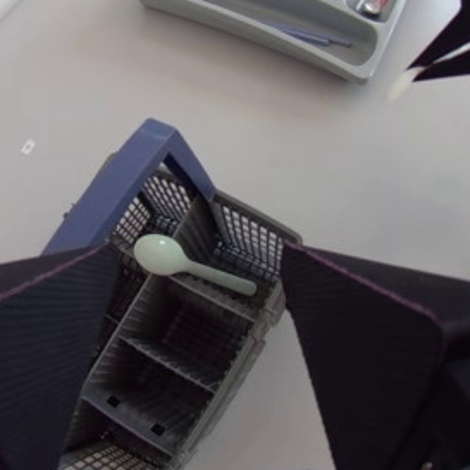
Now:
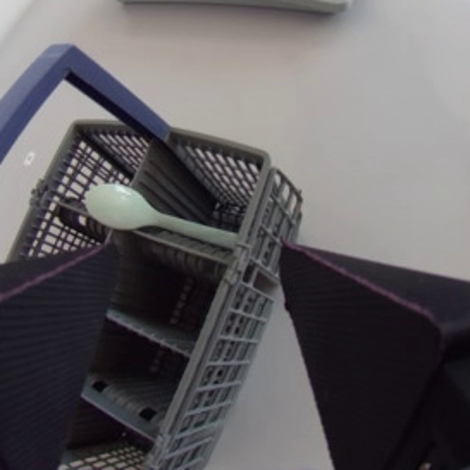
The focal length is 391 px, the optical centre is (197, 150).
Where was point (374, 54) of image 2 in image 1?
[380, 130]
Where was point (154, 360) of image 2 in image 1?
[143, 372]
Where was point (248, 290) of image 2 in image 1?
[259, 339]
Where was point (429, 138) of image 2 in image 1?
[411, 220]
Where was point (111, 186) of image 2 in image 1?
[156, 237]
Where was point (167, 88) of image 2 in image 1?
[182, 113]
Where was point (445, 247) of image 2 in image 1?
hidden
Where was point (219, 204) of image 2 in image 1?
[224, 244]
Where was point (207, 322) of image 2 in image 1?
[233, 366]
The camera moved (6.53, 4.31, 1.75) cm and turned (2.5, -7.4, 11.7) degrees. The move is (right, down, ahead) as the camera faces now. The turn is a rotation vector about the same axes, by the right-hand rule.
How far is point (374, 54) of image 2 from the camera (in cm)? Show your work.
In image 1: (380, 130)
Lens distortion: too large to triangulate
Depth by eye ≈ 33.5 cm
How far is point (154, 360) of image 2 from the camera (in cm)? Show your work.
In image 1: (143, 372)
Lens distortion: too large to triangulate
Depth by eye ≈ 26.8 cm
